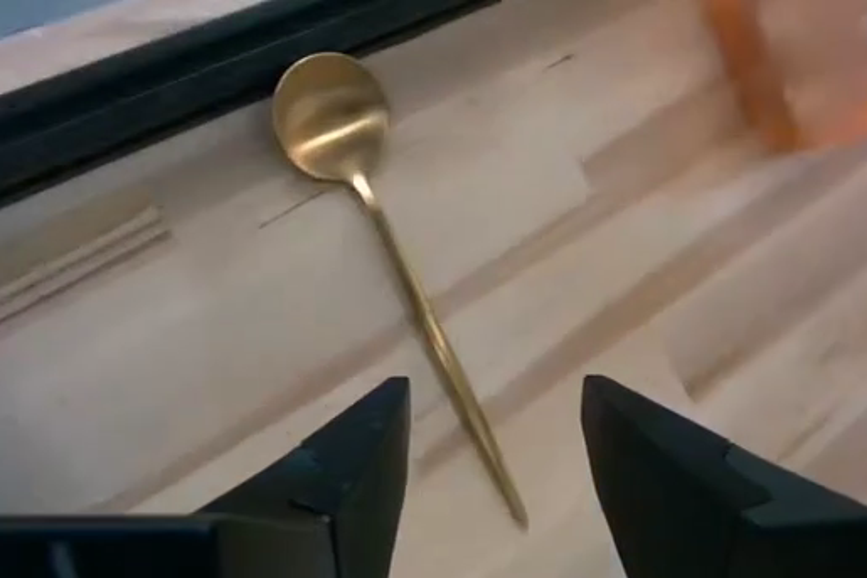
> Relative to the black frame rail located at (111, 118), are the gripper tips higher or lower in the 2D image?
lower
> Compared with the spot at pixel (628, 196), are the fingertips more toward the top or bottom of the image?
bottom
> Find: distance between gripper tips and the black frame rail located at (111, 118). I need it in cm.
13.7 centimetres
